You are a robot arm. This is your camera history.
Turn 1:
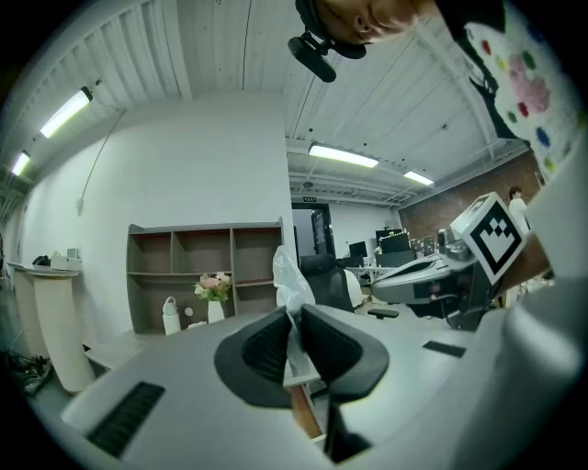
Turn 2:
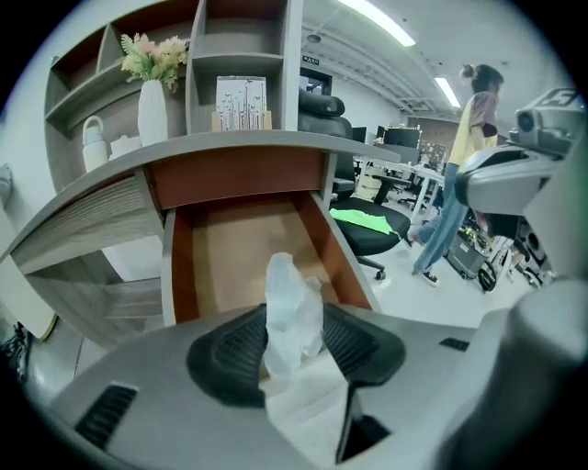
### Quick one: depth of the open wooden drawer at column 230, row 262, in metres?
0.17 m

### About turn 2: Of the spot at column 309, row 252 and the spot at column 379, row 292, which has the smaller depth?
The spot at column 309, row 252

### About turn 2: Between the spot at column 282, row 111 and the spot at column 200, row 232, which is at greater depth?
The spot at column 282, row 111

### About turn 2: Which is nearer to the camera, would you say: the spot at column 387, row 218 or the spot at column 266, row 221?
The spot at column 266, row 221

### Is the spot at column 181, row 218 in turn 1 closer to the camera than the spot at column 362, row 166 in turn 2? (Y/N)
Y

